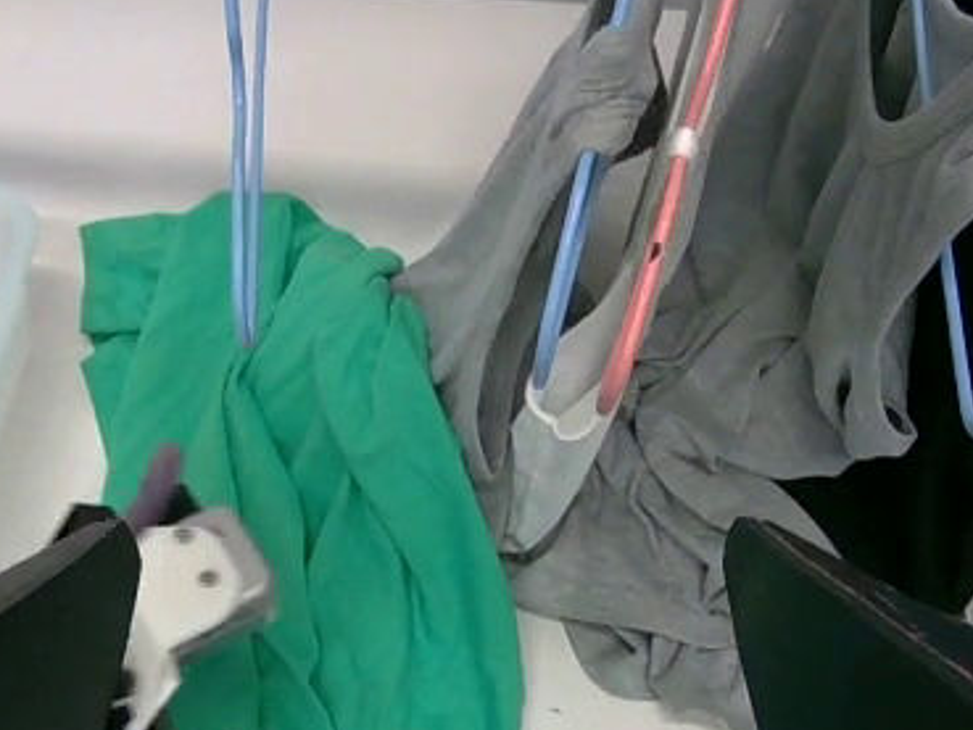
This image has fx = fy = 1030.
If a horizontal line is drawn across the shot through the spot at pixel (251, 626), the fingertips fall above it.
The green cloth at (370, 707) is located 15 inches from the end effector's fingertips.
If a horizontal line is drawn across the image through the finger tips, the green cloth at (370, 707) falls below it.
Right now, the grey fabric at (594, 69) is 6 inches from the gripper tips.
